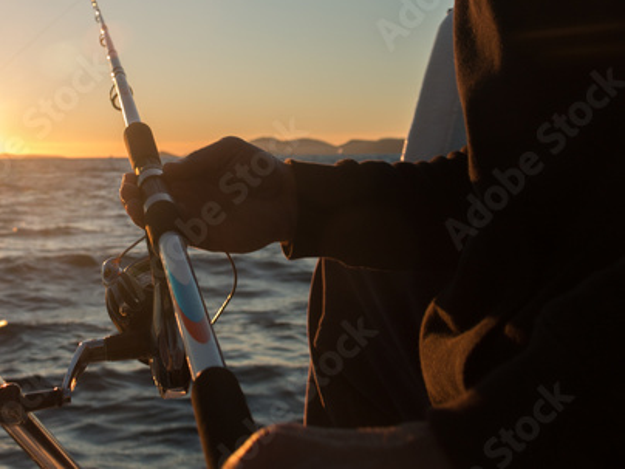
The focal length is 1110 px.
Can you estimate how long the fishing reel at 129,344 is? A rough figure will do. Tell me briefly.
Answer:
Measured along its longest side, the fishing reel at 129,344 is about 0.15 m.
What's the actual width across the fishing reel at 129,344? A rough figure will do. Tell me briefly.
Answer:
The real-world width of the fishing reel at 129,344 is close to 0.11 m.
